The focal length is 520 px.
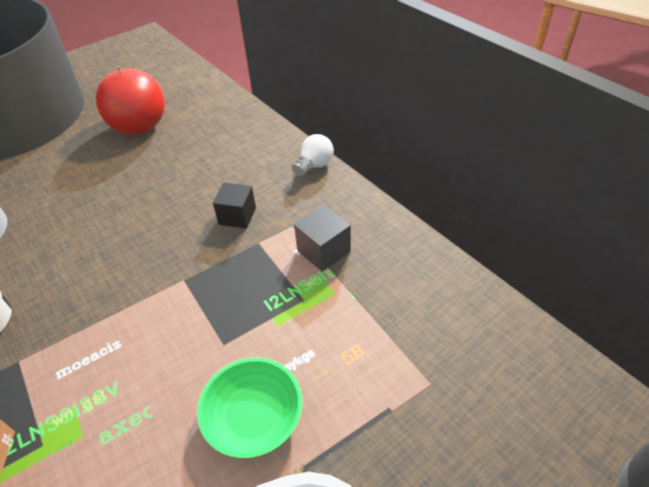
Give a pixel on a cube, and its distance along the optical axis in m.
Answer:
(322, 237), 0.466 m

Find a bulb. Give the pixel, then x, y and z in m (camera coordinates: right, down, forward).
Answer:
(313,154), at (-0.012, -0.096, 0.564)

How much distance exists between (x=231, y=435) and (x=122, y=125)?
401mm

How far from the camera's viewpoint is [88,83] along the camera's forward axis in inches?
28.96

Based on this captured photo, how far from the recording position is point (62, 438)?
0.389m

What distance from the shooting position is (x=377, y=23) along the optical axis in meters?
0.681

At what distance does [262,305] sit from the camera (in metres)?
0.464

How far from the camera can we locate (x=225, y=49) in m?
2.312

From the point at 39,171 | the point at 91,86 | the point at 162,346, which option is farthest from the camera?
the point at 91,86

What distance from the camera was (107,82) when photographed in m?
0.600

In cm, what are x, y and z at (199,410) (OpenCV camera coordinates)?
(-9.2, 12.2, 38.0)

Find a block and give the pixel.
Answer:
(234,205)

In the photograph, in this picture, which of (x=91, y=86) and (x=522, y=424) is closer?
(x=522, y=424)

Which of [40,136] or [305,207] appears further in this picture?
[40,136]

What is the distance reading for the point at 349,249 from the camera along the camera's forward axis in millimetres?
498

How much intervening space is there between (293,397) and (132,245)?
243 millimetres

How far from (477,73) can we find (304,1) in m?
0.329

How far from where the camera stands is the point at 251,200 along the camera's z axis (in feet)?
1.748

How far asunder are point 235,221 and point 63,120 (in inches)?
11.84

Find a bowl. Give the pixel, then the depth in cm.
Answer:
[249,407], 39.6 cm

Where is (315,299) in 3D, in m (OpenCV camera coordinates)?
(-0.008, 0.051, 0.466)
